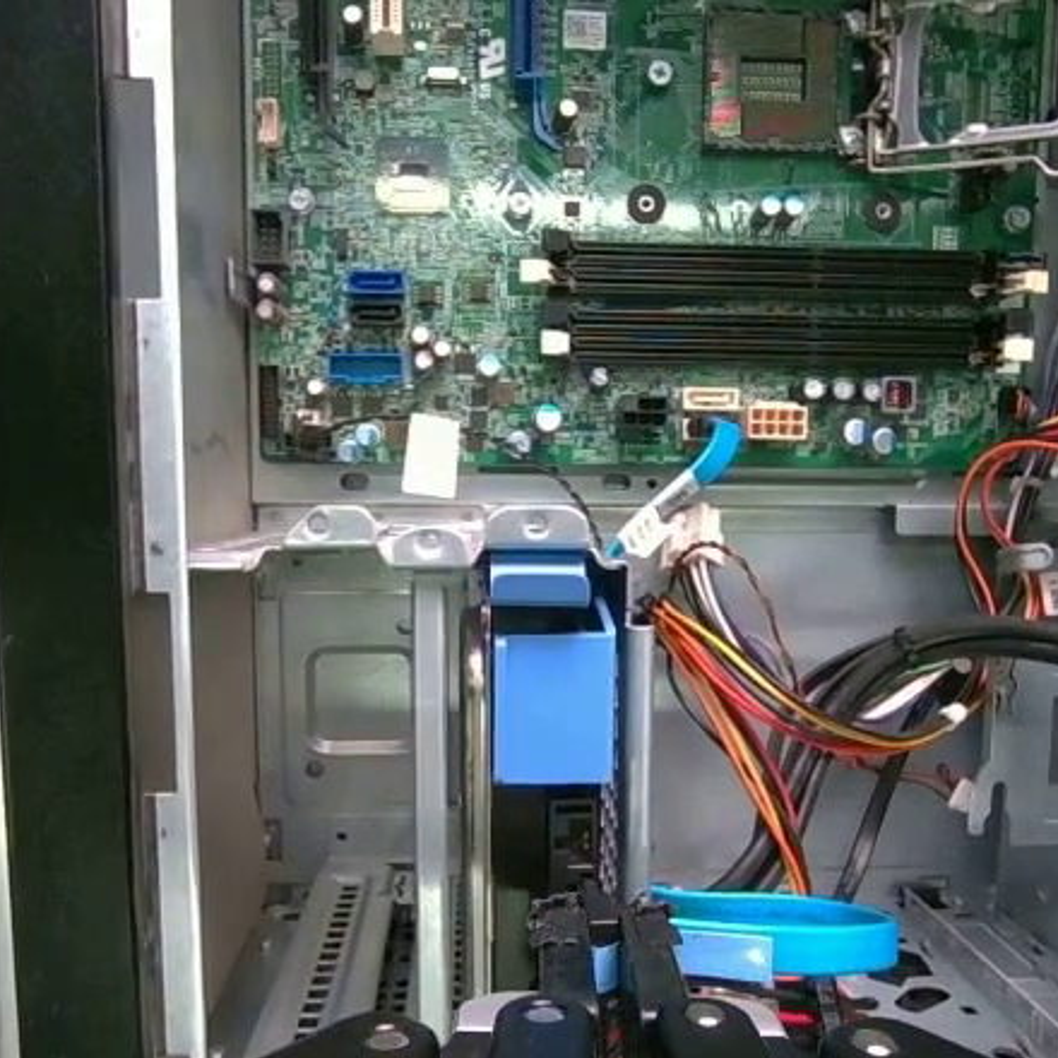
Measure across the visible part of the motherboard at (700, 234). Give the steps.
Real span: about 24.7 cm
Opposite edges: (253, 234), (1030, 234)
Apparent span = 1030 - 253 = 777 px
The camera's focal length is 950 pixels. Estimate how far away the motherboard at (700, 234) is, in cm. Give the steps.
Distance = focal length * real span / apparent span = 950 * 24.7 / 777 = 30.2 cm
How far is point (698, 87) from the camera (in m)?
0.30
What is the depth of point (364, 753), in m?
0.33
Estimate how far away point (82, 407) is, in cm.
14.1
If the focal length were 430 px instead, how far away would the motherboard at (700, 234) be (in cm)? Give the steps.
Distance = focal length * real span / apparent span = 430 * 24.7 / 777 = 13.7 cm
